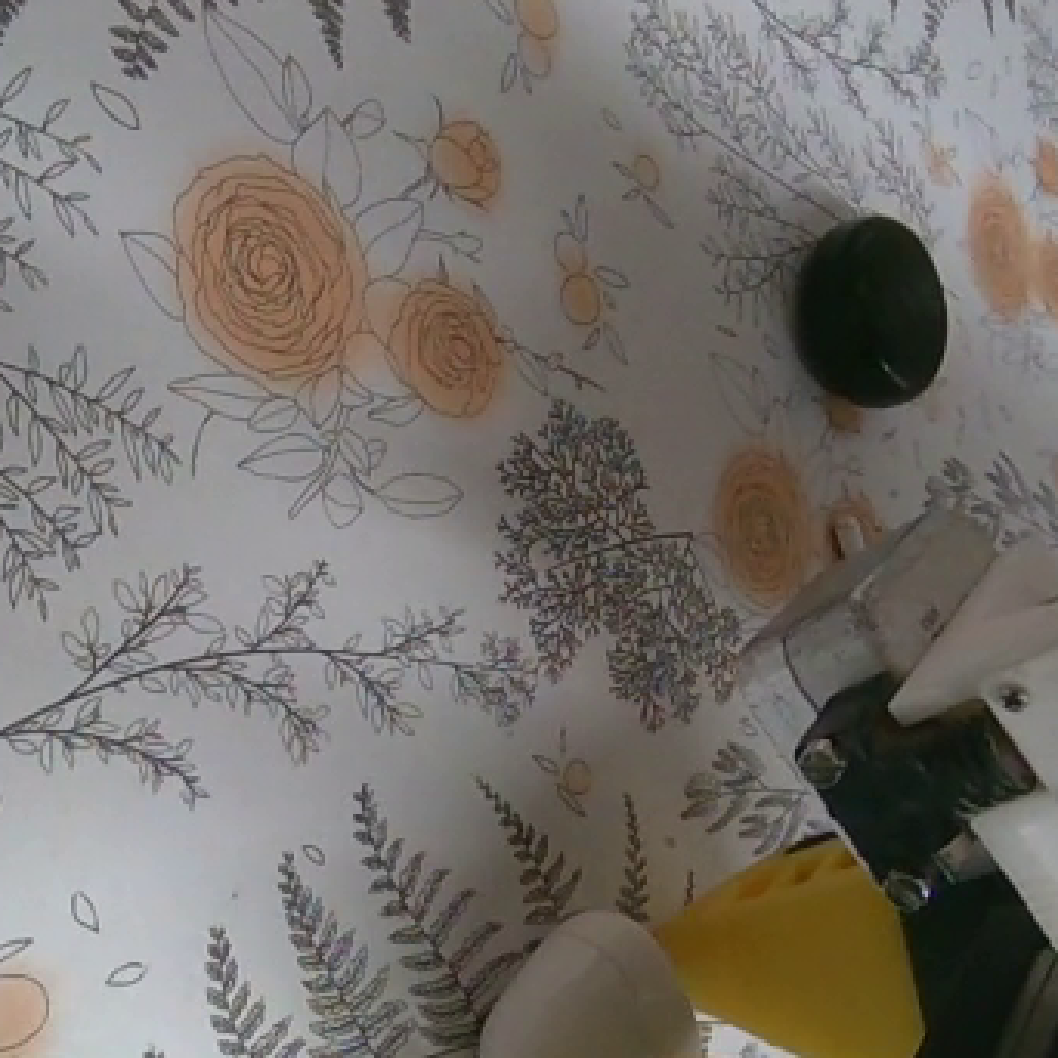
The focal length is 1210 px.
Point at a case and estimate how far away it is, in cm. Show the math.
Location: (870, 307)
Edges: (869, 218), (869, 409)
Size in pixels = 409 - 218 = 191 px
True size ≈ 4.8 cm
Depth = focal length · true size / size in pixels = 1210 · 4.8 / 191 = 30.4 cm
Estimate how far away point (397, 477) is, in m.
0.225
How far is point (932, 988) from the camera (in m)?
0.216
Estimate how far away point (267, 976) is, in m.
0.202
